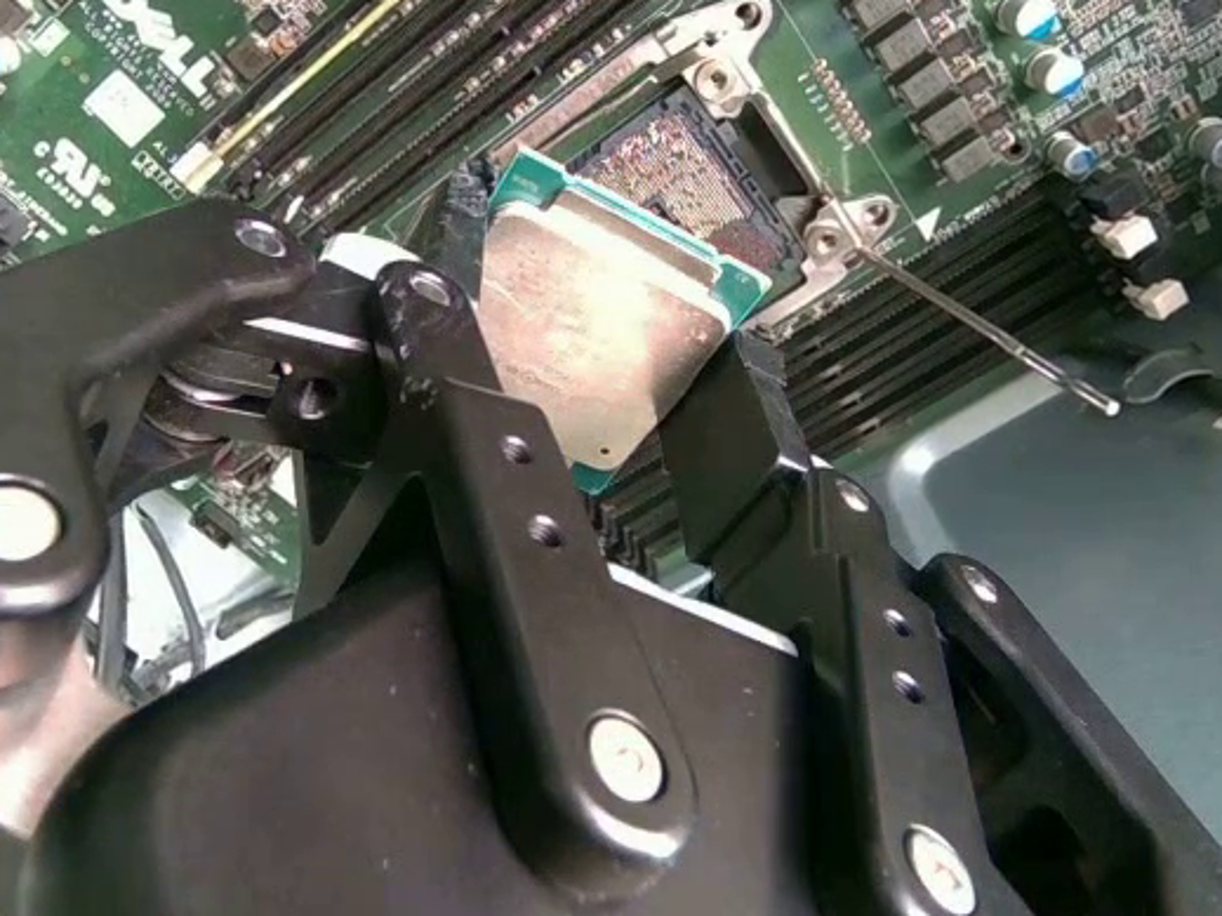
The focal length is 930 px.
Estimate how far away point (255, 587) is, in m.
0.293
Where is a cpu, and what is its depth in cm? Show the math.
Position in the image: (611, 319)
Endpoints: (486, 219), (684, 390)
Span in the image = sqrt((684 - 486)^2 + (390 - 219)^2) = 262 px
Physical span: about 4.2 cm
Distance = focal length * physical span / span in the image = 930 * 4.2 / 262 = 14.9 cm
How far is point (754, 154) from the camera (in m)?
0.203
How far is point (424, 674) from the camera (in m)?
0.070
